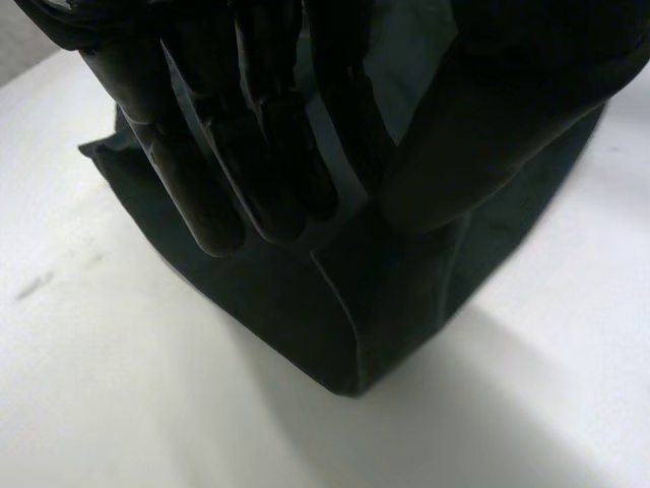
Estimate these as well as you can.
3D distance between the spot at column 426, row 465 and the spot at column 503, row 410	3.8 centimetres
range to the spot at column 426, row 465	15.2 centimetres
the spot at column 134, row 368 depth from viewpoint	20.1 centimetres
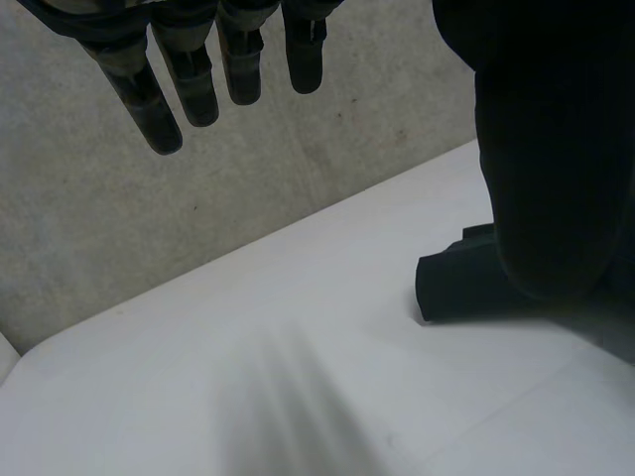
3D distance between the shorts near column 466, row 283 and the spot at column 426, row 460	13.4 centimetres
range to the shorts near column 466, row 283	30.3 centimetres
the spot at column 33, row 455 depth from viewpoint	36.9 centimetres
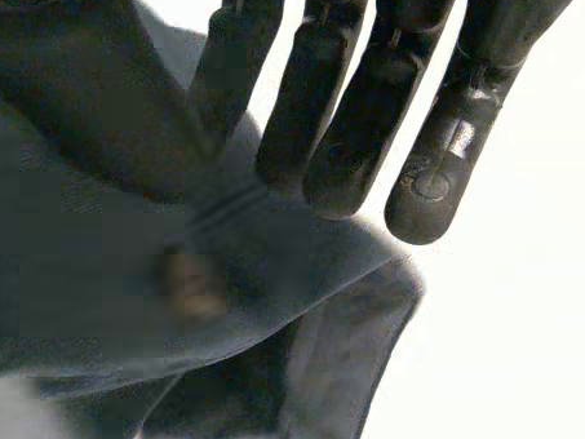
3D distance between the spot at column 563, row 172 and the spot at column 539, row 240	8.1 centimetres
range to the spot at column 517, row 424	61.9 centimetres
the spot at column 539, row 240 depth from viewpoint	59.9 centimetres
